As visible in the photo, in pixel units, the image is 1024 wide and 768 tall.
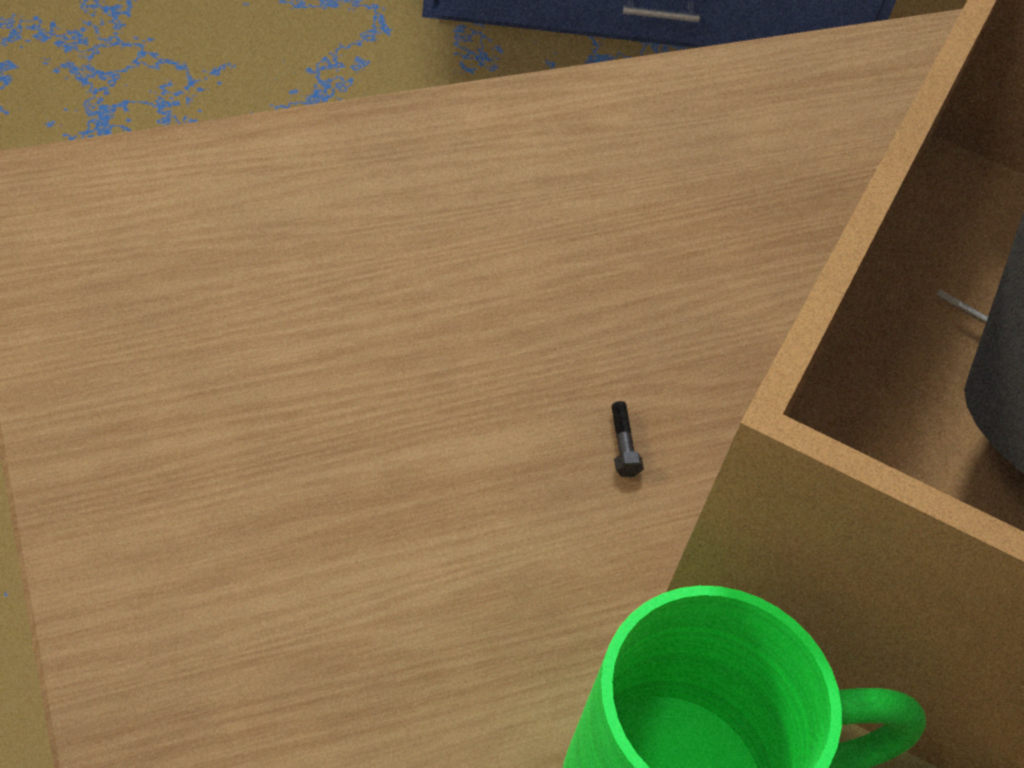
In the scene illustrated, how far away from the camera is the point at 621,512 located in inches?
20.20

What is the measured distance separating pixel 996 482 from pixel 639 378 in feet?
0.461

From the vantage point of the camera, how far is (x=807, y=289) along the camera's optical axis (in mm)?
588

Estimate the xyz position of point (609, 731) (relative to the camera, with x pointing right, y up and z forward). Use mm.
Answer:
(26, -94, 383)

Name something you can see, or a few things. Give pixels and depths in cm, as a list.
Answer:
- bolt (627, 453): 51.7 cm

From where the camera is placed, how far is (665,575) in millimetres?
500

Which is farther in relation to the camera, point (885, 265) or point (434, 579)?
point (885, 265)

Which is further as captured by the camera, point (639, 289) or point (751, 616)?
point (639, 289)

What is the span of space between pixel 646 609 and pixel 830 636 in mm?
75

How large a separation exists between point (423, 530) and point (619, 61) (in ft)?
0.886

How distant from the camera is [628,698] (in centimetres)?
46.2

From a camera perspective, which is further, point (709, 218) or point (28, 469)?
point (709, 218)

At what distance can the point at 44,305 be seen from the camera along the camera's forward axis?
537 millimetres

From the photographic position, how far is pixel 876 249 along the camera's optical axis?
23.68 inches

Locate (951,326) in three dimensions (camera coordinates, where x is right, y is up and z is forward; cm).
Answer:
(18.0, 2.4, 58.1)

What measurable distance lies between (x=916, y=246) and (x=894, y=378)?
7.5cm

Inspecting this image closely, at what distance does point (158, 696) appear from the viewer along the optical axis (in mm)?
452

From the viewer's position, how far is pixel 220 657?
1.515ft
